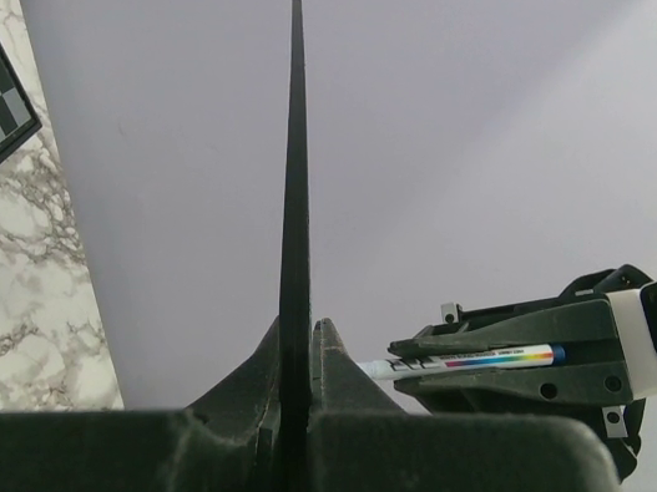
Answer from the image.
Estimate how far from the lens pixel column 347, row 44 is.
72.2 centimetres.

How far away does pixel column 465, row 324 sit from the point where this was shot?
28.4 centimetres.

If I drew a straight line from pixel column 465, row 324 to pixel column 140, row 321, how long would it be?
55.3 centimetres.

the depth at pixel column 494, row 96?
72.3 centimetres.

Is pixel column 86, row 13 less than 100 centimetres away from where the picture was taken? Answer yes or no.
Yes.

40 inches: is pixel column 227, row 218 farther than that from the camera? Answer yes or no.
No.

